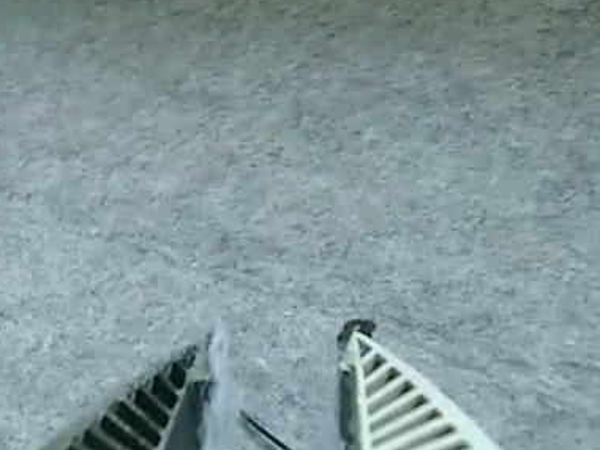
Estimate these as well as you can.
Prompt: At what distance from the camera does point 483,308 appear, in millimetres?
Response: 240 mm

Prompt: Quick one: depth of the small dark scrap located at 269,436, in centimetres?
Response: 23 cm

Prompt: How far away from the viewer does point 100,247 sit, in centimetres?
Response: 30 cm

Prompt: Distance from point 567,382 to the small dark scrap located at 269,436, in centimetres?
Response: 9 cm

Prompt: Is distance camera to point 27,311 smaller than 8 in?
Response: no

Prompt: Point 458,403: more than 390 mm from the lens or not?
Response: no

